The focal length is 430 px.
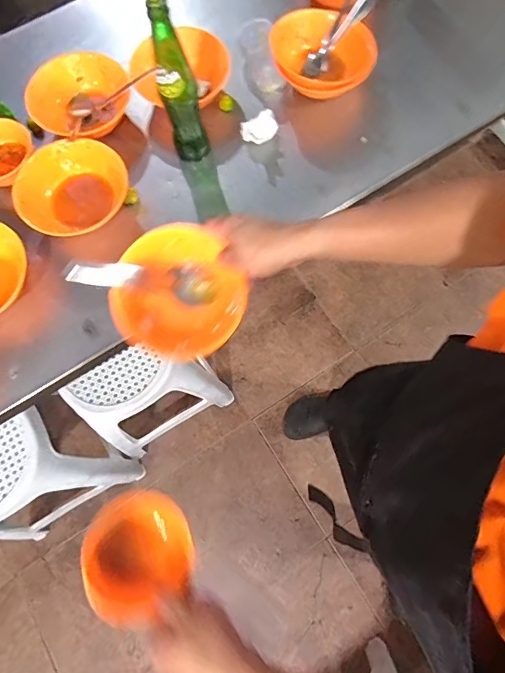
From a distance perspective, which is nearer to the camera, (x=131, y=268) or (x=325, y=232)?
(x=325, y=232)

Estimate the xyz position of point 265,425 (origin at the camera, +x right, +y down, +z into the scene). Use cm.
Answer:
(4.3, 27.9, 137.0)

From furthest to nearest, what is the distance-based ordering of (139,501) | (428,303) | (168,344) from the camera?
(428,303) > (168,344) > (139,501)

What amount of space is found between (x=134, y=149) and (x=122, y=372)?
0.486 metres

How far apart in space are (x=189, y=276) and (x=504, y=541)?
1.403 ft

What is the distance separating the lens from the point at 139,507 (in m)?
0.474

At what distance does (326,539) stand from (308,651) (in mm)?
285

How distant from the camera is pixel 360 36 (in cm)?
65.9

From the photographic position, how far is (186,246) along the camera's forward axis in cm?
53.4

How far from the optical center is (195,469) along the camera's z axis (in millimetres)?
1348

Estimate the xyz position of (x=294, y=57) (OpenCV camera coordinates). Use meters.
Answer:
(0.067, -0.445, 0.657)

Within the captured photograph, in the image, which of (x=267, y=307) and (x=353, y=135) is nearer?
(x=353, y=135)

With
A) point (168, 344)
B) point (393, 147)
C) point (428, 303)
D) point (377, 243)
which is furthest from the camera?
point (428, 303)

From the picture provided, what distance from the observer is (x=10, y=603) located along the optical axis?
1289 millimetres

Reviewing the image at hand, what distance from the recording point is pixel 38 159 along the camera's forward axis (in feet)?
1.971

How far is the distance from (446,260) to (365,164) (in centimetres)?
32.4

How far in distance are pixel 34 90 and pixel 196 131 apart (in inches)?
11.18

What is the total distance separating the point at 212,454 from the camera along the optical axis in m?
1.360

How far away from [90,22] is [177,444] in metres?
1.093

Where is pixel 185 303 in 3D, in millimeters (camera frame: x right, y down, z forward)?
(-87, -44, 556)

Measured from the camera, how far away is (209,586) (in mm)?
1254

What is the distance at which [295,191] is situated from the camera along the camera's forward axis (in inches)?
25.45

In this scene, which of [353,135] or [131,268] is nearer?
[131,268]
